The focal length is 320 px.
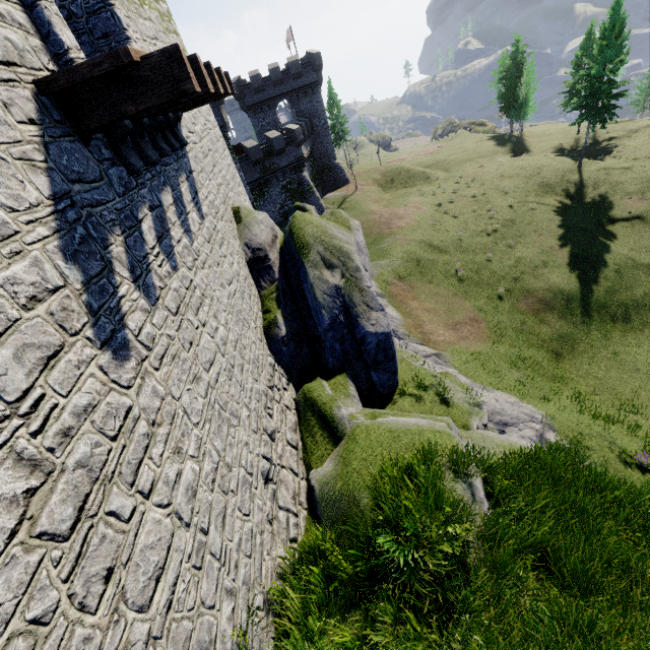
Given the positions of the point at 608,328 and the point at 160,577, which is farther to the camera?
the point at 608,328

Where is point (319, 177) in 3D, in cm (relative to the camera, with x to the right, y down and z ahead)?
(-82, -2164, 4759)

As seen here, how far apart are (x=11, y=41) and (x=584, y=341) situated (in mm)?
30652

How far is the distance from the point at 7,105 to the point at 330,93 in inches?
2566

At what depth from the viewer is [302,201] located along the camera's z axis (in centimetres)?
4056

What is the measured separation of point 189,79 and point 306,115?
152 feet

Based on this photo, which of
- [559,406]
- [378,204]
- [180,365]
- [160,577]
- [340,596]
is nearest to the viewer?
[160,577]

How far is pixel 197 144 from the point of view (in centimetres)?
1038

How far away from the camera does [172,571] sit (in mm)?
3730

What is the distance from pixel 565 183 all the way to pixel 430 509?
44.5 metres

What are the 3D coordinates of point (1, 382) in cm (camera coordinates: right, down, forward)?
(-258, 46, 259)

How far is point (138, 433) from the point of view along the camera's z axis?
12.8ft

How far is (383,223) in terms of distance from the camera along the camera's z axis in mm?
34812

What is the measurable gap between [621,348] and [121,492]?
99.0ft

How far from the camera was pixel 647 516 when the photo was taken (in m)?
6.85

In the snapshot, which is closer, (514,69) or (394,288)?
(394,288)

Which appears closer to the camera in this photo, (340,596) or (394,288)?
(340,596)

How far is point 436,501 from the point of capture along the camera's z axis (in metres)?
5.86

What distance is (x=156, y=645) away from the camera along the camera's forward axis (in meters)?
3.23

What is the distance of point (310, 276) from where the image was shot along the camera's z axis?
38.1ft

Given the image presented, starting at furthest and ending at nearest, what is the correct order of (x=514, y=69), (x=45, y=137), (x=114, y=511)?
(x=514, y=69), (x=45, y=137), (x=114, y=511)

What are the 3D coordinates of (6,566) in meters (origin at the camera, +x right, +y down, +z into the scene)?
(-2.21, 1.67, 2.26)

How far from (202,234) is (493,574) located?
363 inches
